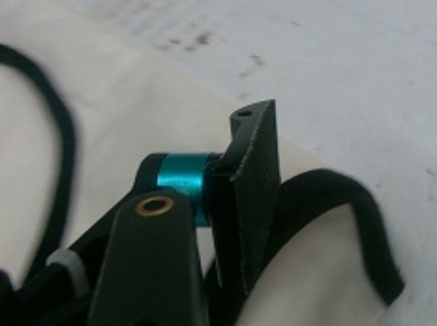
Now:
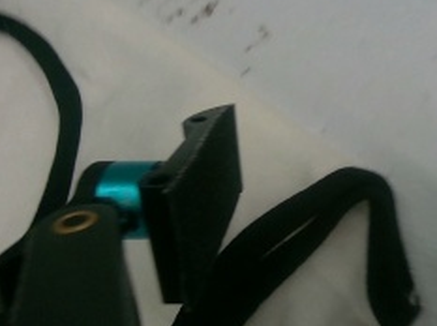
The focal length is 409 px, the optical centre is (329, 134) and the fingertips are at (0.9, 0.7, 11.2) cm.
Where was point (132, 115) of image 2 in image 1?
[134, 135]
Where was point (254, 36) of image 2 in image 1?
[247, 64]
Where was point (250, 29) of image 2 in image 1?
[243, 57]
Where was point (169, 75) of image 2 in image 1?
[169, 99]
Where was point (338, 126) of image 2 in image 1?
[330, 144]
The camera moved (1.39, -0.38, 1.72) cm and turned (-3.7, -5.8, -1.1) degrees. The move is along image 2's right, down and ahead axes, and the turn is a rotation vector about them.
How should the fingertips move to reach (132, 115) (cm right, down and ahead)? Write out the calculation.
Same point in image 1: (134, 135)
Lens distortion: small
Without the rotation = (134, 135) rotated by (3.7, 5.8, 1.1) degrees = (183, 106)
Disparity in x = 183 − 132 = 51 px
Pixels from centre = 183 − 329 = -146 px
Depth = (focal length × move right − pixels from centre × move ahead) / disparity = (409 × 1.39 − (-146) × 1.72) / 51 = (568.51 − (-251.12)) / 51 = 819.63 / 51 = 16.1 cm
Right of the camera = (x − centre x) × depth / focal length = (132 − 329) × 16.1 / 409 = -7.8 cm
Down from the camera = (y − centre y) × depth / focal length = (115 − 134) × 16.1 / 409 = -0.7 cm
From the fingertips = (right, down, depth) − fingertips = (-7.8, -0.7, 16.1) − (0.9, 0.7, 11.2) = (-8.7, -1.4, 4.9) cm
Between the fingers? no
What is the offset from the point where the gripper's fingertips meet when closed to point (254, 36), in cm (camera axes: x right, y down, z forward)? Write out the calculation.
Same point in image 1: (247, 64)
Lens distortion: small
Without the rotation = (247, 64) rotated by (3.7, 5.8, 1.1) degrees = (290, 37)
Disparity in x = 290 − 254 = 36 px
Pixels from centre = 290 − 329 = -39 px
Depth = (focal length × move right − pixels from centre × move ahead) / disparity = (409 × 1.39 − (-39) × 1.72) / 36 = (568.51 − (-67.08)) / 36 = 635.59 / 36 = 17.7 cm
Right of the camera = (x − centre x) × depth / focal length = (254 − 329) × 17.7 / 409 = -3.2 cm
Down from the camera = (y − centre y) × depth / focal length = (36 − 134) × 17.7 / 409 = -4.2 cm
From the fingertips = (right, down, depth) − fingertips = (-3.2, -4.2, 17.7) − (0.9, 0.7, 11.2) = (-4.1, -4.9, 6.5) cm
Between the fingers? no
